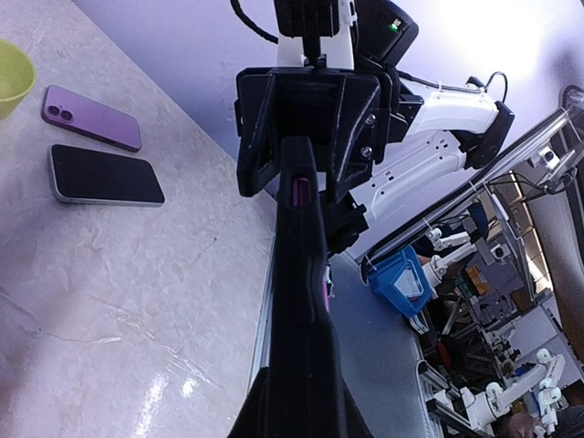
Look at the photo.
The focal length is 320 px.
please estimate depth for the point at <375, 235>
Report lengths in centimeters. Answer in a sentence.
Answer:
Seen from the camera, the point at <375, 235> lies at a depth of 79.2 cm.
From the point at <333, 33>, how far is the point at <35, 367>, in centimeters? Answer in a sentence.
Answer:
A straight line from the point at <333, 33> to the point at <35, 367> would be 28.5 cm long.
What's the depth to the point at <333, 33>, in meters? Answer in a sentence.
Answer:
Along the camera's viewing axis, the point at <333, 33> is 0.156 m out.
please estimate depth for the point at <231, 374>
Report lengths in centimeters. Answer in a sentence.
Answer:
The point at <231, 374> is at a depth of 29.9 cm.
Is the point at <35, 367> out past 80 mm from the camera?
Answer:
Yes
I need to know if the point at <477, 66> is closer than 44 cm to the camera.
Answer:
No
